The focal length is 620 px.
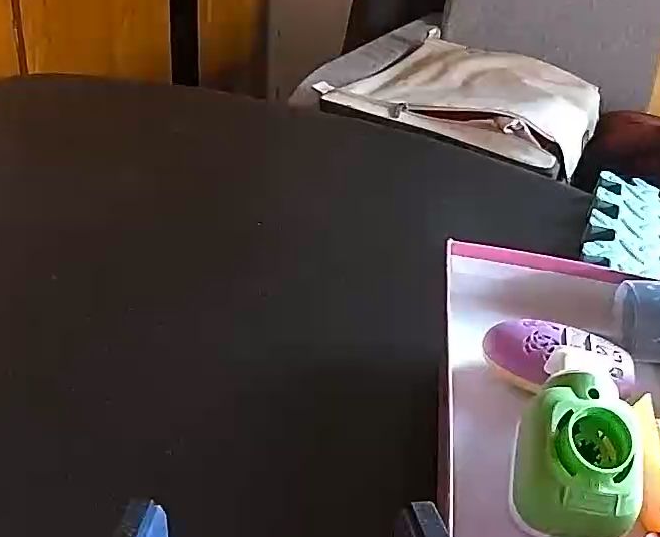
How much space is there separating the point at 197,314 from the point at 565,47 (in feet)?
2.86

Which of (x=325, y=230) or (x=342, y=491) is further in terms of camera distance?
(x=325, y=230)

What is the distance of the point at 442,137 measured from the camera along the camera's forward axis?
24.21 inches

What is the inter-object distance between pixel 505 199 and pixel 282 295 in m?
0.21

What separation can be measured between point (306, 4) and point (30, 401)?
1.34m

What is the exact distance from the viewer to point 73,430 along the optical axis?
256mm

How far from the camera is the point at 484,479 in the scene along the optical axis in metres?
0.23

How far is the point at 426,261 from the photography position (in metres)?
0.38

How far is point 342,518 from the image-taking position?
229 millimetres

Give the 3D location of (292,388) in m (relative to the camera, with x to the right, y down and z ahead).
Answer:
(-0.017, 0.056, 0.287)

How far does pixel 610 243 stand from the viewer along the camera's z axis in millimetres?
402

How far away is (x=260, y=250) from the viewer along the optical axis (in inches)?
15.09

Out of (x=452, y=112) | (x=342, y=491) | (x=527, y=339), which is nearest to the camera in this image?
(x=342, y=491)

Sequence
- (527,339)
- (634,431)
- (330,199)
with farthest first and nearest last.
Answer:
(330,199) > (527,339) > (634,431)

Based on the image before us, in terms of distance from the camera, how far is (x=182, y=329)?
12.53 inches

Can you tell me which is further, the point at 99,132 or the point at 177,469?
the point at 99,132

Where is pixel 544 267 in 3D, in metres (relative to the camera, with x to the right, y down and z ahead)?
(0.115, -0.002, 0.318)

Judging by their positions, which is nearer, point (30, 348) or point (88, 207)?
point (30, 348)

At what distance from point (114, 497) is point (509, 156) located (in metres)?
0.49

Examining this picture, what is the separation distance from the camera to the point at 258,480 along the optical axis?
0.791ft

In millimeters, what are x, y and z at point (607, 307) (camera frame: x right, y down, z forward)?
(152, 17, 313)

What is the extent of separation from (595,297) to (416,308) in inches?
4.00

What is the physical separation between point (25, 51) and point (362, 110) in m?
0.54
